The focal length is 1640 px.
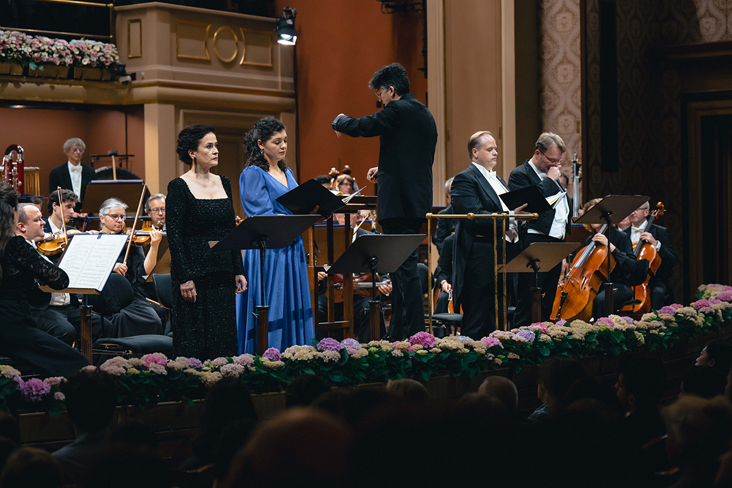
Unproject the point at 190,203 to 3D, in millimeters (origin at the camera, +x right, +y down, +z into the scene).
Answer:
(-815, -188, 7617)

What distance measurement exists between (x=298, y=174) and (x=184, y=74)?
287 centimetres

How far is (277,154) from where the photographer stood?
27.6ft

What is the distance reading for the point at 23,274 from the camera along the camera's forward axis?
737 cm

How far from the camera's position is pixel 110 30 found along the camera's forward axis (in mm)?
22641

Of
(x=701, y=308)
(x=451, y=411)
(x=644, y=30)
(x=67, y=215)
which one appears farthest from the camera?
(x=644, y=30)

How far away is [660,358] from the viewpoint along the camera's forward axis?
9836mm

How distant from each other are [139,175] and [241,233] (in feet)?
52.8

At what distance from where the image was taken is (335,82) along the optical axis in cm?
2336

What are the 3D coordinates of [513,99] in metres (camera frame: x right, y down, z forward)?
(1.36, -1.33, 15.16)

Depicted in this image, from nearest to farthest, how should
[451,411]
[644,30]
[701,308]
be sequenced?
[451,411] → [701,308] → [644,30]

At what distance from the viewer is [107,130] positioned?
23.6 m

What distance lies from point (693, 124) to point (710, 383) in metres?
11.3

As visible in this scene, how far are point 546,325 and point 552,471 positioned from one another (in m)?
5.52

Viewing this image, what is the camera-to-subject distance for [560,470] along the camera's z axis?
3.47 metres

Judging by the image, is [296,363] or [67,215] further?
[67,215]

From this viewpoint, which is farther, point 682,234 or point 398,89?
point 682,234

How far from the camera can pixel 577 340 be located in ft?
28.9

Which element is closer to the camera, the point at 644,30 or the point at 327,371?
the point at 327,371

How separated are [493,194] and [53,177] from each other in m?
11.7

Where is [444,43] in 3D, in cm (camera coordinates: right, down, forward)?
(75, -191, 1563)

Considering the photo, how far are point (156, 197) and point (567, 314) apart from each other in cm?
366

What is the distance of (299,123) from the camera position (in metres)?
24.5
